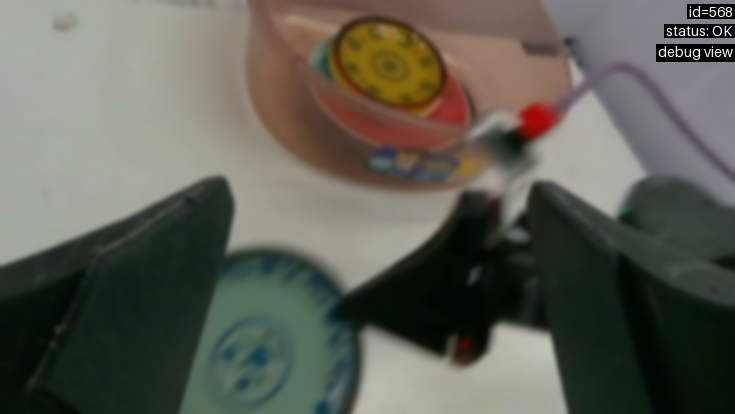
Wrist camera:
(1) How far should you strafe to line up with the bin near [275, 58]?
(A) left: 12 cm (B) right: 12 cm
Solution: A
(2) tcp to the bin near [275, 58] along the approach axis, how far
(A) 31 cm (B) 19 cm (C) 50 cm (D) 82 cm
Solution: A
